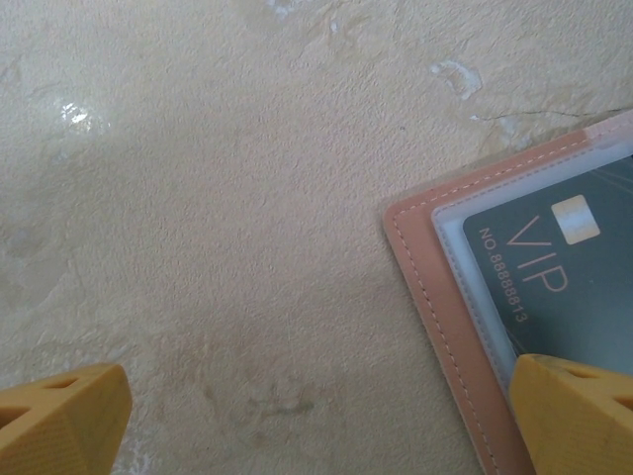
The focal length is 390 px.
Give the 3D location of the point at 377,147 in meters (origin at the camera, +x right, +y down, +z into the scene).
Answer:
(0.019, -0.025, 0.112)

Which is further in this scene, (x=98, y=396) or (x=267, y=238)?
(x=267, y=238)

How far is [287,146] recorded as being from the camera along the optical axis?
11.5 cm

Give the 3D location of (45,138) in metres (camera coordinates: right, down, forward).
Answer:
(-0.087, -0.032, 0.124)

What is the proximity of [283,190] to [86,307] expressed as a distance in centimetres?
7.0

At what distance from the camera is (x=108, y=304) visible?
0.116 m

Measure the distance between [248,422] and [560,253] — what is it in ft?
0.310

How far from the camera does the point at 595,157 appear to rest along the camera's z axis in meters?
0.099

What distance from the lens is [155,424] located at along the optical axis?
0.361 ft

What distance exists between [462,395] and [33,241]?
13.6 cm

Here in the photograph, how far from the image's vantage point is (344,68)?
4.57 inches

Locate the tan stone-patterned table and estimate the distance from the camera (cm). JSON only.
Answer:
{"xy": [199, 198], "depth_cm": 11.6}

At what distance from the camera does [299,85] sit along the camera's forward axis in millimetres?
117

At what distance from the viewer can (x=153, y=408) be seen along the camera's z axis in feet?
0.363

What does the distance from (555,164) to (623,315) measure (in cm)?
4.1

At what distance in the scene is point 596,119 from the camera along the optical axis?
4.21 inches

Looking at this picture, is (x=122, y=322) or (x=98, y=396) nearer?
(x=98, y=396)
